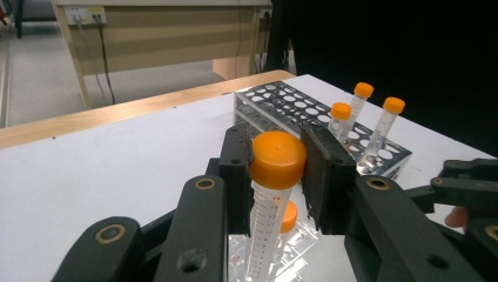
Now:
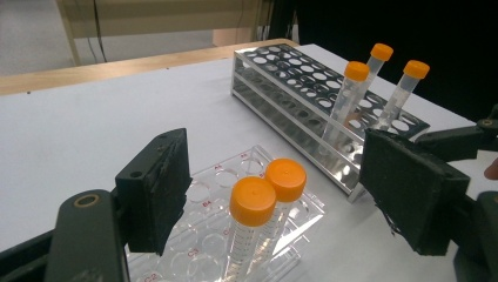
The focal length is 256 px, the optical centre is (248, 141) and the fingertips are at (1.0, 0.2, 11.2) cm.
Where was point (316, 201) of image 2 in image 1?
[310, 228]
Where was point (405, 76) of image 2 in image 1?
[385, 112]
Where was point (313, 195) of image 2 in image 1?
[306, 224]
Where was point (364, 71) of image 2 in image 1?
[347, 111]
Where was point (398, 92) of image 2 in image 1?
[381, 124]
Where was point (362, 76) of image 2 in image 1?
[345, 116]
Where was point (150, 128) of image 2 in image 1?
[164, 165]
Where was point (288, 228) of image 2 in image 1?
[289, 253]
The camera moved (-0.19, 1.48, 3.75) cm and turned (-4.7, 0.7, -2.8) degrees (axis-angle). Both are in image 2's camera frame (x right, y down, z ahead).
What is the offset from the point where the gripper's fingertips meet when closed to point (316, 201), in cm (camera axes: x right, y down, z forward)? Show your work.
Same point in image 1: (310, 228)
Lens distortion: small
Corrected for the turn = (310, 228) rotated by (4.7, -0.7, 2.8) degrees = (302, 208)
Parallax in x = 302 - 316 = -14 px
Pixels from centre = 302 - 248 = 54 px
Depth = (focal length * move right - pixels from centre * move ahead) / parallax = (256 * (-0.19) - 54 * 3.75) / (-14) = (-48.64 - 202.5) / (-14) = -251.14 / (-14) = 17.9 cm
Right of the camera = (x - centre x) * depth / focal length = (316 - 248) * 17.9 / 256 = 4.8 cm
Down from the camera = (y - centre y) * depth / focal length = (201 - 141) * 17.9 / 256 = 4.2 cm
Offset = (right, down, depth) - fingertips = (4.8, 4.2, 17.9) - (1.0, 0.2, 11.2) = (3.8, 4.0, 6.7) cm
Between the fingers? no
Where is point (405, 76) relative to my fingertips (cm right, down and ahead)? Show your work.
Same point in image 1: (385, 112)
Lens distortion: small
Corrected for the turn = (385, 112) rotated by (4.7, -0.7, 2.8) degrees = (384, 97)
Parallax in x = 384 - 405 = -21 px
Pixels from centre = 384 - 248 = 136 px
Depth = (focal length * move right - pixels from centre * move ahead) / parallax = (256 * (-0.19) - 136 * 3.75) / (-21) = (-48.64 - 510) / (-21) = -558.64 / (-21) = 26.6 cm
Right of the camera: about 16.5 cm
Down from the camera: about -6.7 cm
Offset = (right, down, depth) - fingertips = (16.5, -6.7, 26.6) - (1.0, 0.2, 11.2) = (15.5, -6.9, 15.4) cm
Between the fingers? no
